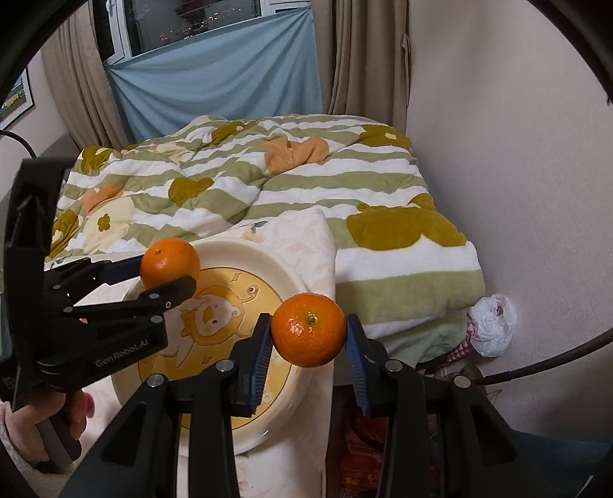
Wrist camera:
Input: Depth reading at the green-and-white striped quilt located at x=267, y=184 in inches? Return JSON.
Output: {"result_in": 26.1}
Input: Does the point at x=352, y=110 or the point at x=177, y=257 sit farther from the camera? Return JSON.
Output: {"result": "point at x=352, y=110"}
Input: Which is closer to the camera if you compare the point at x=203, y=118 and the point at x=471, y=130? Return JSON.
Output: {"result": "point at x=471, y=130"}
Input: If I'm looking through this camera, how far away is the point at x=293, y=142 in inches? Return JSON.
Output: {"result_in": 29.4}
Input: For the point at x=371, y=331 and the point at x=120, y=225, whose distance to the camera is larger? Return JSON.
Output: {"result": "point at x=120, y=225"}
